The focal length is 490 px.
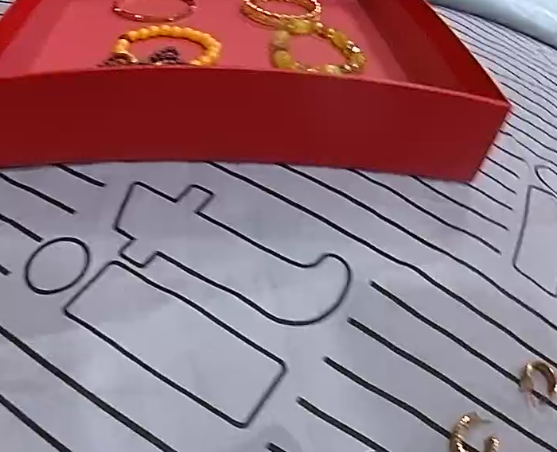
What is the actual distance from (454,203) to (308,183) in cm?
7.3

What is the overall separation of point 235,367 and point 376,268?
0.071m

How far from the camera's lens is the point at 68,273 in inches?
6.60

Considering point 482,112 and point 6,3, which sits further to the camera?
point 6,3

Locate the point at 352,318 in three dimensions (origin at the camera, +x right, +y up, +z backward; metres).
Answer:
(0.027, -0.033, -0.173)

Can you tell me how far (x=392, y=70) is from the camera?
1.006ft

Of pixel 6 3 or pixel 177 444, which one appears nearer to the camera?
pixel 177 444

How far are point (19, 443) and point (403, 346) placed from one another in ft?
0.445

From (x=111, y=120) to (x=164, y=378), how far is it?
0.352ft

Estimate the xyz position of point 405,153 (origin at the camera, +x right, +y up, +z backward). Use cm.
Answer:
(5.9, 3.5, -22.2)

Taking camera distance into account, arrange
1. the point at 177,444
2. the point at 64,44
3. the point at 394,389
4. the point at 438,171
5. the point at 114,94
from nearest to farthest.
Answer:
the point at 177,444, the point at 394,389, the point at 114,94, the point at 438,171, the point at 64,44

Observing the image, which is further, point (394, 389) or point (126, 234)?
point (126, 234)

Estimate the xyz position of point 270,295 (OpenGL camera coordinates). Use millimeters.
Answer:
(-3, -25, -175)

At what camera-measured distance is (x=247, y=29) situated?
318 mm

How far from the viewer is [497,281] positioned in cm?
19.9

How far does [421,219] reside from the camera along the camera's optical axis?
0.704 feet

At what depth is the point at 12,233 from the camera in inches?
6.93

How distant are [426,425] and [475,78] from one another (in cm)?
17.3

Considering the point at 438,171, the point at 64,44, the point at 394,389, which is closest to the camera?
the point at 394,389

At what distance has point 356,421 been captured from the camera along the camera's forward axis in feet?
0.485

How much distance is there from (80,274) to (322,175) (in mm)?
113

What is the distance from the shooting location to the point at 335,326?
171 millimetres

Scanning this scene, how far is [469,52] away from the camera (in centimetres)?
23.7
